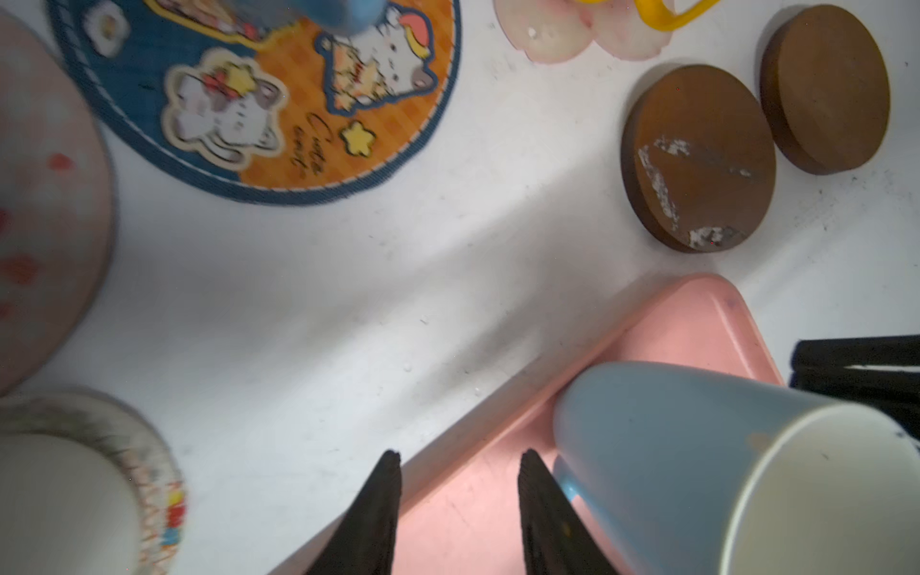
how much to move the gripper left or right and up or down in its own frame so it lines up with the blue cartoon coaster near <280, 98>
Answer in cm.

left 8.5 centimetres and up 9.1 centimetres

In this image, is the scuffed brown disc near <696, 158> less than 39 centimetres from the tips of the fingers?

yes

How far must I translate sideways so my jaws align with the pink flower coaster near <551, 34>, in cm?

right 5.4 centimetres

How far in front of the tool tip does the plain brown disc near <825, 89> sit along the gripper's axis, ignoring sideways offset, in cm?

19.3 centimetres

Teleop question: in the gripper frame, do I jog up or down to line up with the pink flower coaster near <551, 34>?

up

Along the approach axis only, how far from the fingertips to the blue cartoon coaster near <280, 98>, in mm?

112 millimetres

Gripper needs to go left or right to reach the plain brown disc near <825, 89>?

right

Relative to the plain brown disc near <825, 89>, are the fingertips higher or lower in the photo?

lower

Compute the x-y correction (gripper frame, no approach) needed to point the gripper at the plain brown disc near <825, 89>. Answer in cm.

right 25.5 centimetres and up 9.8 centimetres

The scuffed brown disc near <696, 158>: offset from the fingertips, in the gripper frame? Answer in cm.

right 14.6 centimetres, up 6.1 centimetres and forward 14.5 centimetres

